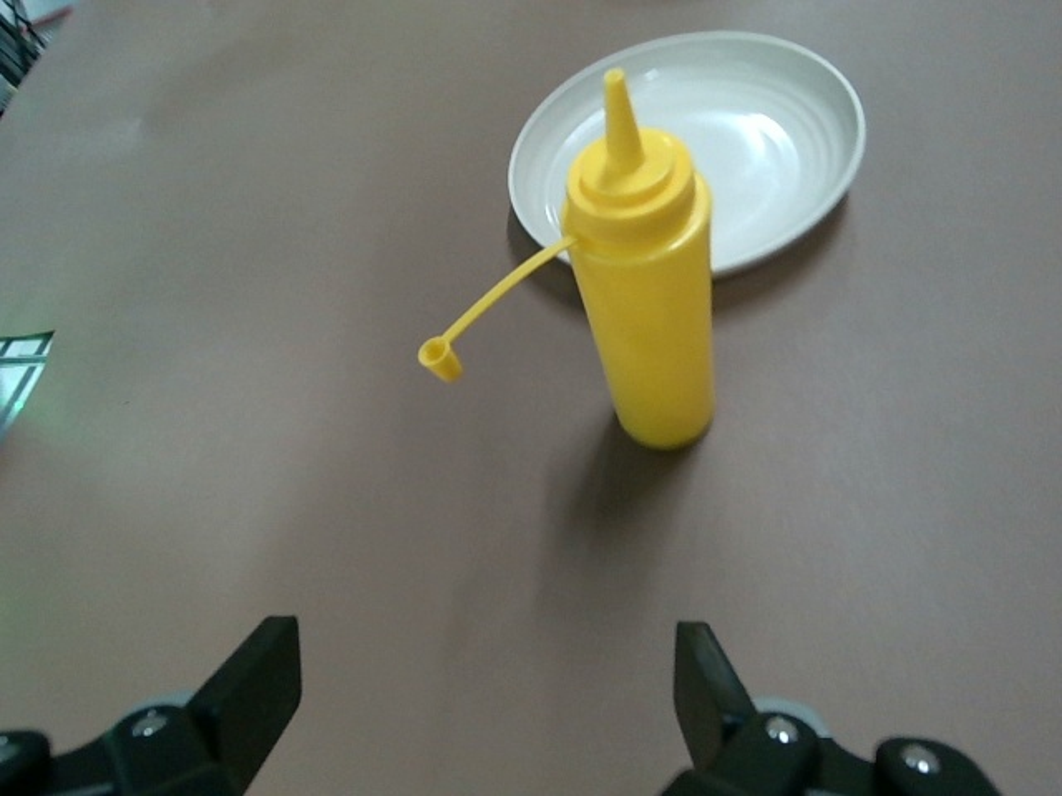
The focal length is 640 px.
The real width of the yellow squeeze bottle near <636, 214> is roughly 4.2 cm.
Measured from the camera, the yellow squeeze bottle near <636, 214> is 17.5 cm away.
